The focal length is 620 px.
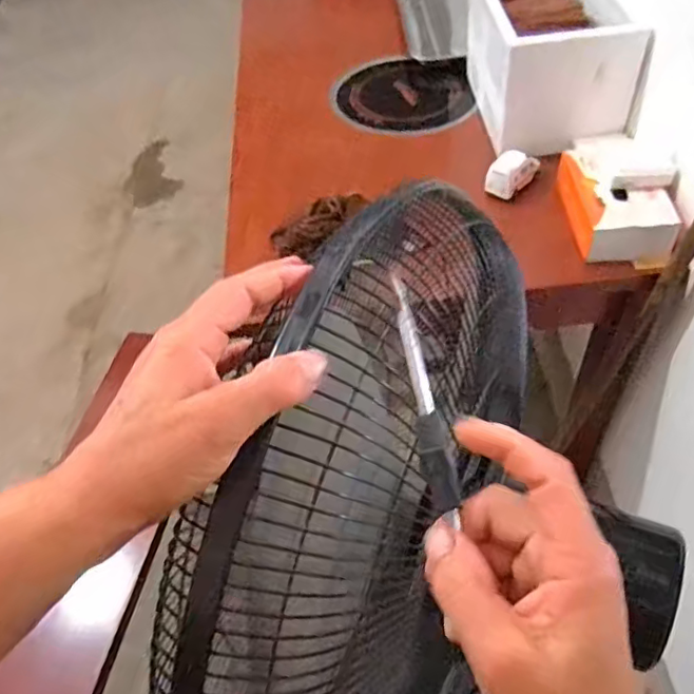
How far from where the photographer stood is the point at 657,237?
0.854 meters

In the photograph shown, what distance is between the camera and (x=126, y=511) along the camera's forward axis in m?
0.248

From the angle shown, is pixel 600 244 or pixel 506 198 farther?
pixel 506 198

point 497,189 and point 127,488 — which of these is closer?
point 127,488

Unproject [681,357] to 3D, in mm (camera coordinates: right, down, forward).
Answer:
(520, 16, 929)

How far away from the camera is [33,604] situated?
259 millimetres

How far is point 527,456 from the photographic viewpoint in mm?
227

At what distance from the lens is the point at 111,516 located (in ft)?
0.811

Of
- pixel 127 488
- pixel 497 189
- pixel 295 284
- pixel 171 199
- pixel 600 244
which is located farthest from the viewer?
pixel 171 199

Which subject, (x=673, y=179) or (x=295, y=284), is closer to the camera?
(x=295, y=284)

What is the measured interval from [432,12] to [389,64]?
301mm

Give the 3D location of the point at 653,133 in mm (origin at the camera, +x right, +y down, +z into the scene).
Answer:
(535, -371, 1076)

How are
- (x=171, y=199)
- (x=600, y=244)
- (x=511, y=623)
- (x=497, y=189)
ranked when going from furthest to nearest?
1. (x=171, y=199)
2. (x=497, y=189)
3. (x=600, y=244)
4. (x=511, y=623)

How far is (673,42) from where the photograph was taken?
1051 millimetres

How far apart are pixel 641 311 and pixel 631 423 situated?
9.75 inches

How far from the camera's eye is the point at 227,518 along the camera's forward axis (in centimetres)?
26.6

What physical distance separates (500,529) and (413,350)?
0.084m

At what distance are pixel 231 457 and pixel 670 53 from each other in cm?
113.5

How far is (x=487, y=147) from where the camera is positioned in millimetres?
1150

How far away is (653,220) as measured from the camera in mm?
860

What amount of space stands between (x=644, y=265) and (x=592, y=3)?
57.2cm

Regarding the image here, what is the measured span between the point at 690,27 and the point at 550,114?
270 mm

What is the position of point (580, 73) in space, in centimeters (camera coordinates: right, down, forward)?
(37.1, -43.1, 99.4)
